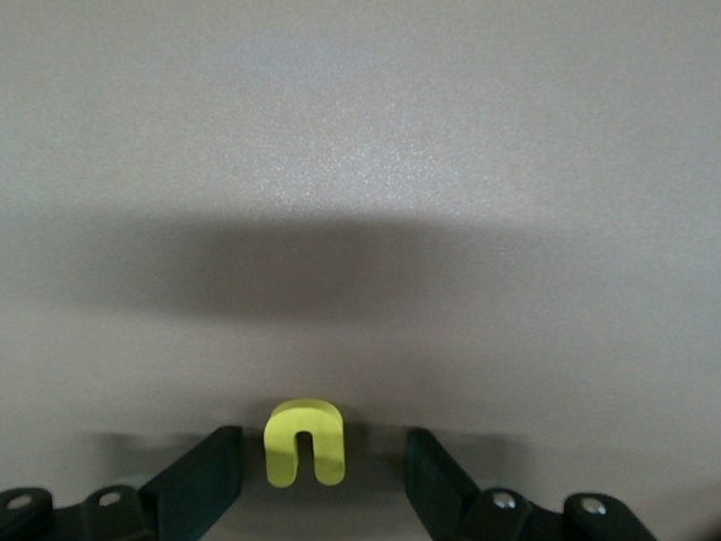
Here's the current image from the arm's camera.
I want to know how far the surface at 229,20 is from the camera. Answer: 13.1 centimetres
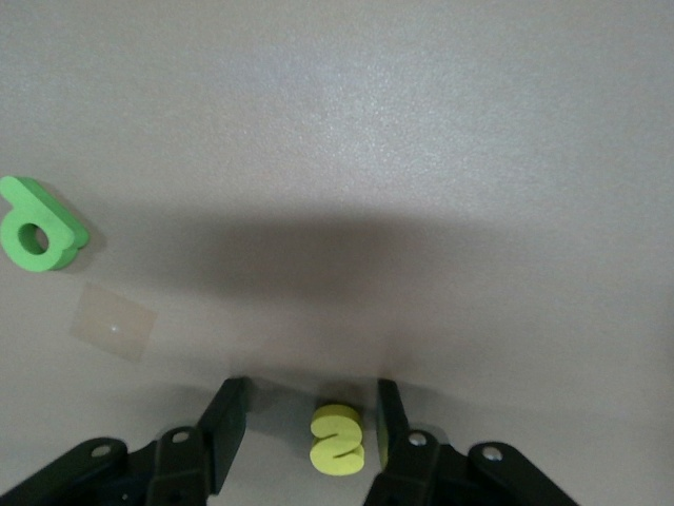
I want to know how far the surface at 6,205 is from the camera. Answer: 15.0 centimetres
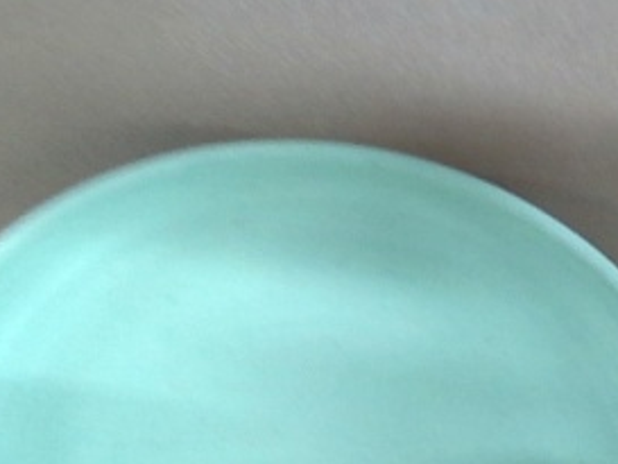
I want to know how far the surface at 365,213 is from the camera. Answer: 19.0 centimetres
